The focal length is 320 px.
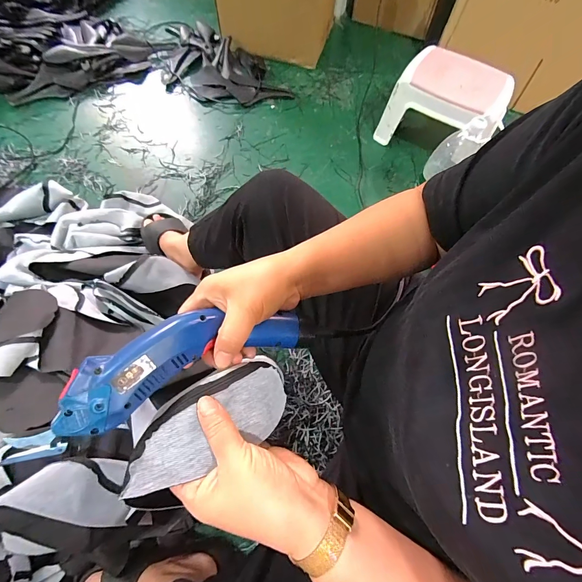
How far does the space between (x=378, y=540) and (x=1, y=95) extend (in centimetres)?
151.7

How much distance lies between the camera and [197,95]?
1.104 metres

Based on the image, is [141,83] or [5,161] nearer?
[5,161]

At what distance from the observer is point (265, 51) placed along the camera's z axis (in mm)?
1279

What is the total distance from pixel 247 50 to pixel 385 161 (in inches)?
28.20

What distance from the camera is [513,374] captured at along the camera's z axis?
206 mm

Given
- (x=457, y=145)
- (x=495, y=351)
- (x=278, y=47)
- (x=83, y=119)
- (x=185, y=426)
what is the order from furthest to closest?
(x=278, y=47)
(x=83, y=119)
(x=457, y=145)
(x=185, y=426)
(x=495, y=351)

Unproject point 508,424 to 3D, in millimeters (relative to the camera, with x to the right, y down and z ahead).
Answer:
(131, 81, 195)

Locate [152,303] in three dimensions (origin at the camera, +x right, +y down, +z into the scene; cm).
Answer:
(-29.5, 2.7, 69.1)

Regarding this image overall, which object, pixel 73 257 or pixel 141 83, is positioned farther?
pixel 141 83

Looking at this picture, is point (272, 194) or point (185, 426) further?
point (272, 194)

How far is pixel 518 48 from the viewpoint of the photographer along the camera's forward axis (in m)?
1.037

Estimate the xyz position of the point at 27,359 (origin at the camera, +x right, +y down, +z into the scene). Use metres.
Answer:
(-0.448, 0.117, 0.546)

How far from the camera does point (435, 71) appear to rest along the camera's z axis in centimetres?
90.1

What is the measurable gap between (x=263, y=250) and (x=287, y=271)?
19.1 cm

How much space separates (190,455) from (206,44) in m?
1.416

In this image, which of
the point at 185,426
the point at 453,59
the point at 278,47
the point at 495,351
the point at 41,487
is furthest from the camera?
the point at 278,47

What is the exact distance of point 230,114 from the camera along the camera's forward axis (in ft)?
3.570

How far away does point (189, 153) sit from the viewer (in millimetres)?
1009

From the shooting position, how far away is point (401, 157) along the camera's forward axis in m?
1.030

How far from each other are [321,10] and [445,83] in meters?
0.627

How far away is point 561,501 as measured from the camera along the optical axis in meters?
0.159

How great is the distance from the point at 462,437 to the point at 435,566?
0.376 feet
